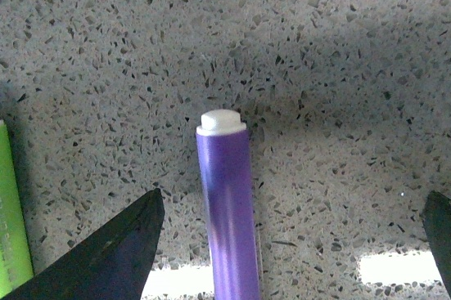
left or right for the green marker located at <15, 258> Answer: Left.
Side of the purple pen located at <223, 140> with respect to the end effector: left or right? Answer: Left.
